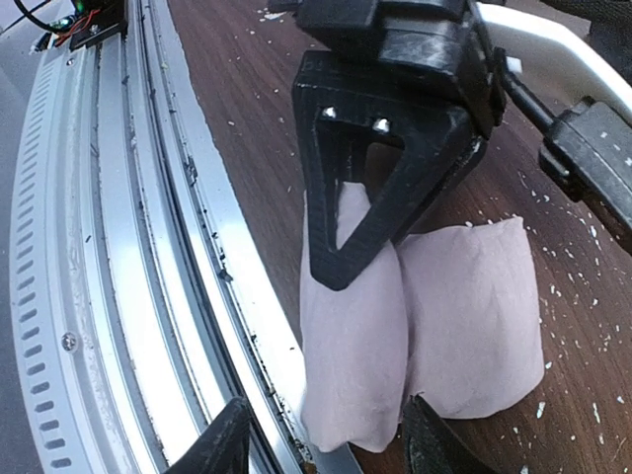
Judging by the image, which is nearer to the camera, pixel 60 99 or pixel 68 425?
pixel 68 425

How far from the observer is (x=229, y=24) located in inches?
9.76

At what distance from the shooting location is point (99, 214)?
174 millimetres

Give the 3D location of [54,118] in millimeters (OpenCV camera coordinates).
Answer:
(-225, -99, 210)

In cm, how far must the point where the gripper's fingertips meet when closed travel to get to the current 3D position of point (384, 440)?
2.7

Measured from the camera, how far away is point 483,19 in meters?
0.074

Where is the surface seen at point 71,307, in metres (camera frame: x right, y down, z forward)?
(-0.138, 0.041, 0.148)

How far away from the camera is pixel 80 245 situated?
0.164 m

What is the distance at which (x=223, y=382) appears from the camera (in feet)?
0.471

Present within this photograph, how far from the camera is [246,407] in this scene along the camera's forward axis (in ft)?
0.296

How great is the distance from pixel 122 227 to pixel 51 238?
0.188 ft

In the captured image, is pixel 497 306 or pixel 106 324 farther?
pixel 106 324

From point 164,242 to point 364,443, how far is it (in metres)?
0.137

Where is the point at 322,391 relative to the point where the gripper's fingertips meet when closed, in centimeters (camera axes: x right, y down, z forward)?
(-0.1, -0.3, 1.0)

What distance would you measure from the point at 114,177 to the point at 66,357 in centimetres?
11.4

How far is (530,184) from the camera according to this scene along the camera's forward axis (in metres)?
0.174

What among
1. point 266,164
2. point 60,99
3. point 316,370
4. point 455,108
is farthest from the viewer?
point 60,99

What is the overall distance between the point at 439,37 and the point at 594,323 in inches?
6.84

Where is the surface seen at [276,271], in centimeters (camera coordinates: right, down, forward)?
(-2.1, 1.8, 15.8)

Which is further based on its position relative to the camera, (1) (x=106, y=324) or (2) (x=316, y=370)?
(1) (x=106, y=324)

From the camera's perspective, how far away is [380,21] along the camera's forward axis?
0.071 meters

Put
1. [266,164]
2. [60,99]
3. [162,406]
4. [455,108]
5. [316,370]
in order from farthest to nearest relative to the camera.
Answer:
1. [60,99]
2. [266,164]
3. [162,406]
4. [316,370]
5. [455,108]

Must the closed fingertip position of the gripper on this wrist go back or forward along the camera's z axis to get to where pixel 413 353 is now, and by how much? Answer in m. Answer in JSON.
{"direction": "forward", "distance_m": 0.034}

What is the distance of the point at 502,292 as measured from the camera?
12.6 cm

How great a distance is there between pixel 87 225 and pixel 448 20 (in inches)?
8.15

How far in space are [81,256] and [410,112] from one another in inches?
7.33

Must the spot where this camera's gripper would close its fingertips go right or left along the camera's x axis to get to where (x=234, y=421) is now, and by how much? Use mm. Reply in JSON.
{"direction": "left", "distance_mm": 25}
